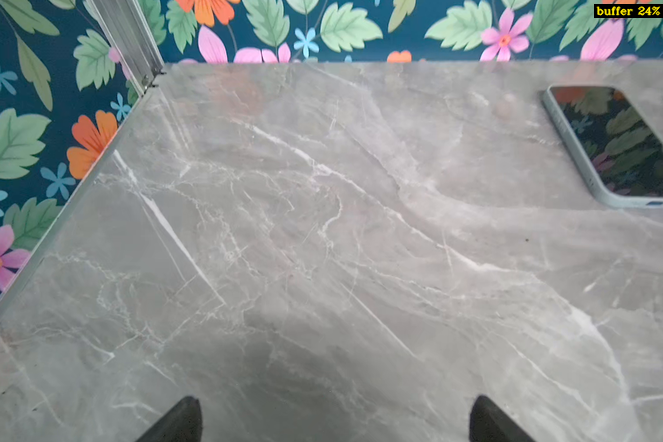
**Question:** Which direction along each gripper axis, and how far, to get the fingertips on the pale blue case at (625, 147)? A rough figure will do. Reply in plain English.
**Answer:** To get to the pale blue case at (625, 147): 26 cm right, 4 cm up and 21 cm forward.

